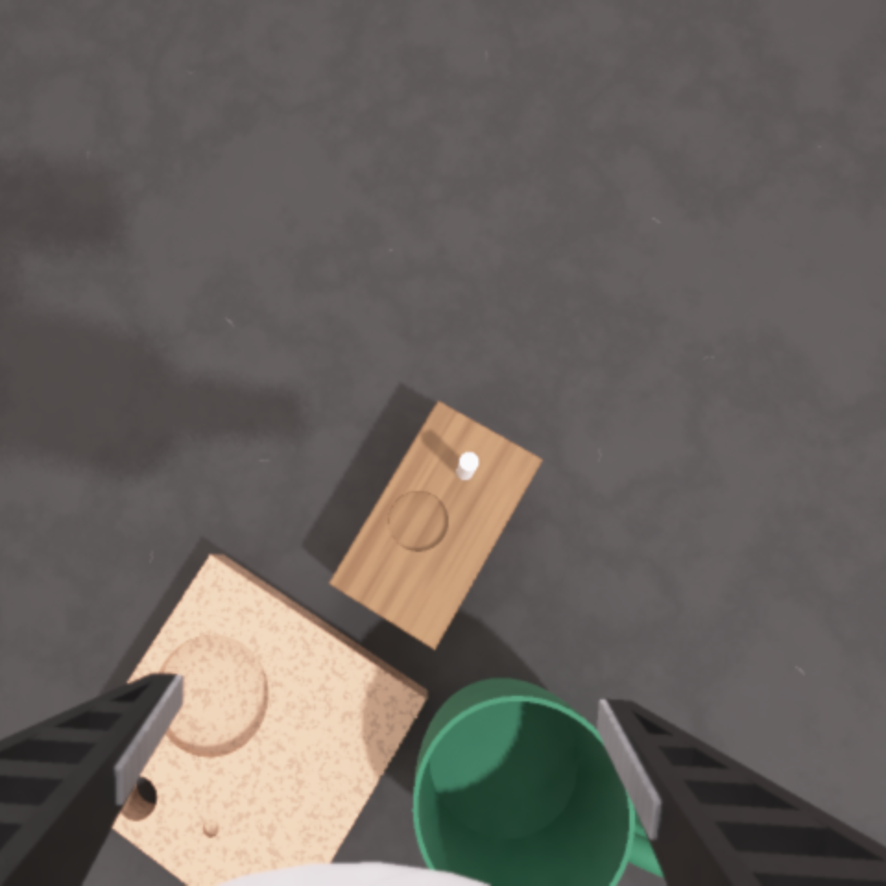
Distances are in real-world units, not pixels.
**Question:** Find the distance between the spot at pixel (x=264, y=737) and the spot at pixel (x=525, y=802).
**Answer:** Approx. 11.5 cm

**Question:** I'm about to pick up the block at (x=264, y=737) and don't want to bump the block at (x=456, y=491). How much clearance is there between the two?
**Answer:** Approx. 2.0 cm

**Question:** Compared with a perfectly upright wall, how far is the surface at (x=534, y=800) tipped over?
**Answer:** Approx. 90 deg

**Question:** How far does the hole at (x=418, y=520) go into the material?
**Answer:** Approx. 0.3 cm

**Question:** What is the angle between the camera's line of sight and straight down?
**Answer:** Approx. 10 deg

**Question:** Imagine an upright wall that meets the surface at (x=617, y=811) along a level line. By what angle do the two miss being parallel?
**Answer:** Approx. 1 deg

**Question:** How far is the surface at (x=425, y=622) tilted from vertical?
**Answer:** Approx. 90 deg

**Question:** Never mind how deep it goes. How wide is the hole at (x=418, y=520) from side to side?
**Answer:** Approx. 2.5 cm

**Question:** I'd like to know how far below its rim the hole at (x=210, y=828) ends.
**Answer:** Approx. 0.4 cm

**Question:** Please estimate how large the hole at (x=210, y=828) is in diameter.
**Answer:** Approx. 0.7 cm

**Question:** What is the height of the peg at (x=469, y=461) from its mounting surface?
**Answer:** Approx. 3.1 cm

